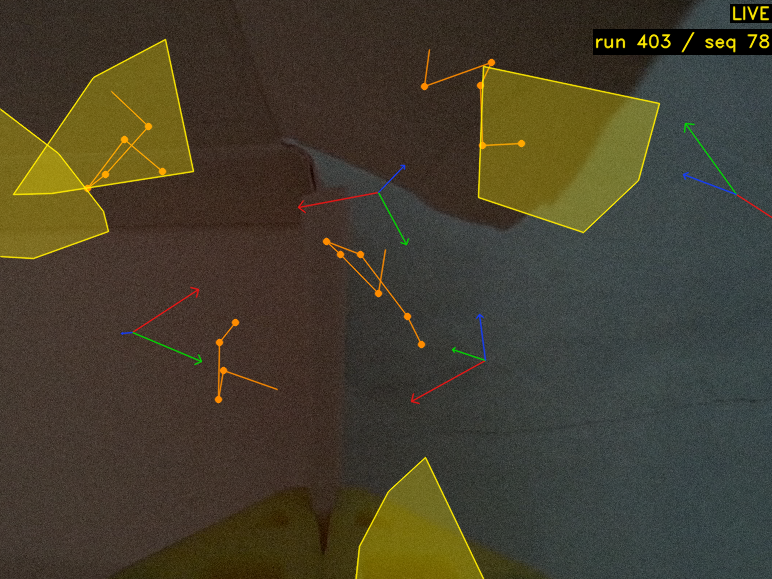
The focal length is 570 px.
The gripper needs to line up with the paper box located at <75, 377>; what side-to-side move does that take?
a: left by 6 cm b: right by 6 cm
a
